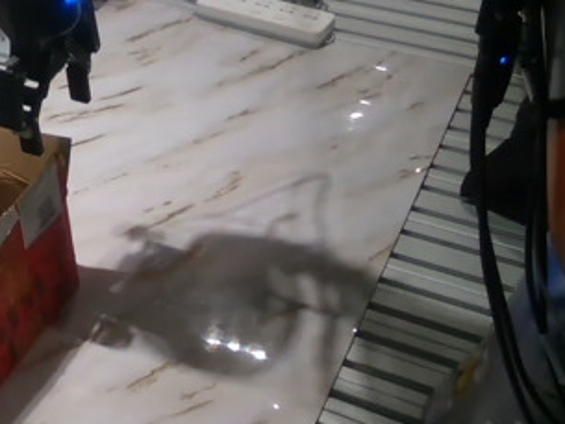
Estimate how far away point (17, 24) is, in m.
0.717
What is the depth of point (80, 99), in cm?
85.9
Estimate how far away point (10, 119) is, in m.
0.754
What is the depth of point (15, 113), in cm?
74.2
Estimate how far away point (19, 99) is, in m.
0.738
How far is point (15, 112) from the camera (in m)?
0.741
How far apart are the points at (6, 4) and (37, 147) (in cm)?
13.6
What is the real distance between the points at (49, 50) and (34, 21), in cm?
4.3
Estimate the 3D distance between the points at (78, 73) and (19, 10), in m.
0.135
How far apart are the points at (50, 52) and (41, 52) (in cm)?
0.8
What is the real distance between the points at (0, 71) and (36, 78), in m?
0.048
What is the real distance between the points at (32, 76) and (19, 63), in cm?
2.9
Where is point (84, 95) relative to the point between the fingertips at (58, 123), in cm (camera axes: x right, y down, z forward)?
2.4, -3.2, 1.8
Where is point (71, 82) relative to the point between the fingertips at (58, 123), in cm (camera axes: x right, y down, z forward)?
1.1, -4.3, 1.4
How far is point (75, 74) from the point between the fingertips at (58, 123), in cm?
5.1
